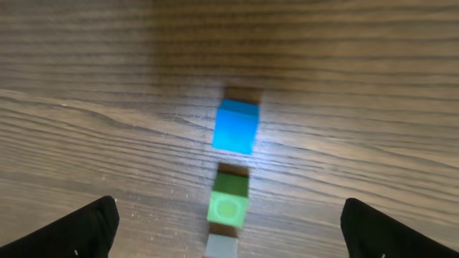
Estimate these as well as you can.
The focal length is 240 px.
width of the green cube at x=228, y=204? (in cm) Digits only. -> 2.5
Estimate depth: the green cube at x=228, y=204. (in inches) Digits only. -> 6.4
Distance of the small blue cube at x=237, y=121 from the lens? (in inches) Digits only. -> 5.7
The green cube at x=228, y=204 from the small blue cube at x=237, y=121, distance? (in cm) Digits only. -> 6.0
